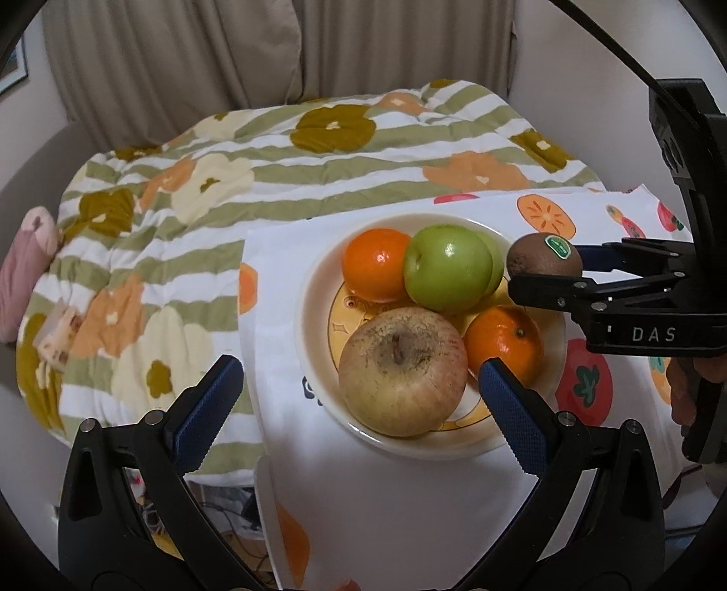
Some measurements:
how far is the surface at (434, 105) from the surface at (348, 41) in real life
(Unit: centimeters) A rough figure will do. Around 45 cm.
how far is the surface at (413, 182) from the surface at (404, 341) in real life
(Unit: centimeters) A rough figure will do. Around 54 cm.
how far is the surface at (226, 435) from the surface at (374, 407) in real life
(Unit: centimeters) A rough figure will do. Around 41 cm.
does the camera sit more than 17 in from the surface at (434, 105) Yes.
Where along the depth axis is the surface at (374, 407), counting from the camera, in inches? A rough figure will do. Around 5 in.
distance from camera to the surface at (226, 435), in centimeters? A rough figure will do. Around 38 cm.
